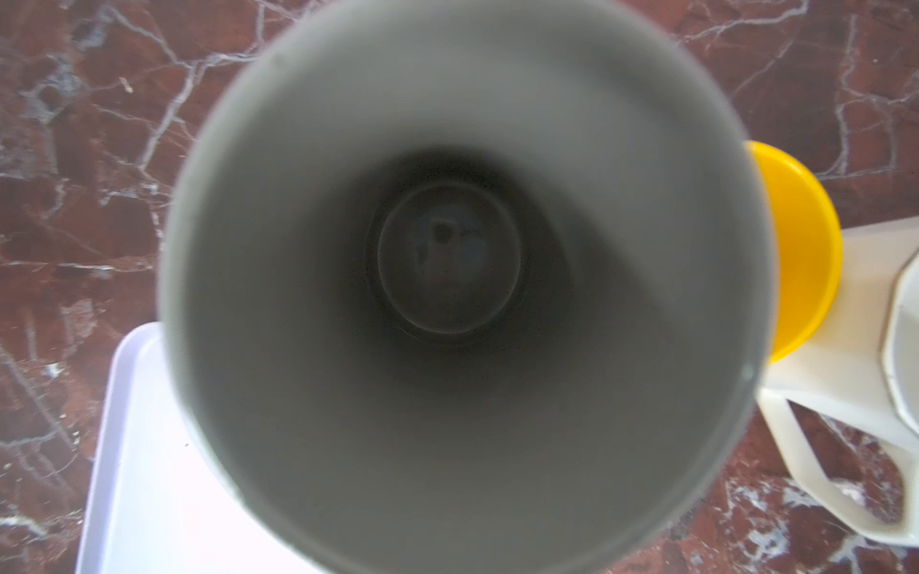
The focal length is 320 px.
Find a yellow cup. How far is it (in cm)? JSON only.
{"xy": [809, 234], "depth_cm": 12.3}
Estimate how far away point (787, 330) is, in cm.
12.2
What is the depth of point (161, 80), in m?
0.232
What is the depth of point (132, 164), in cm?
23.4
